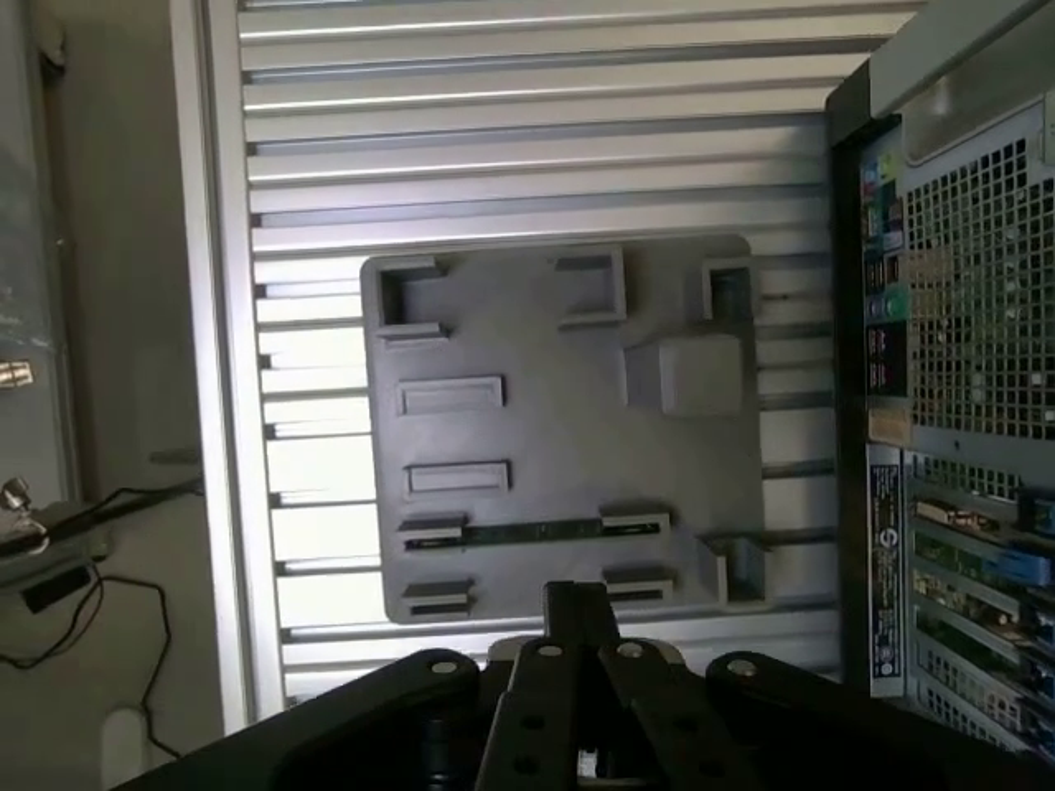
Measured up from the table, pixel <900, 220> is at 5.3 cm.
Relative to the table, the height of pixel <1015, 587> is 12.0 cm.
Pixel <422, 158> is 0.0 cm above the table.
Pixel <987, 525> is 10.5 cm above the table.
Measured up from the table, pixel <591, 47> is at 0.0 cm.
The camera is 37.0 cm above the table.
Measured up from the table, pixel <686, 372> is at 14.5 cm.
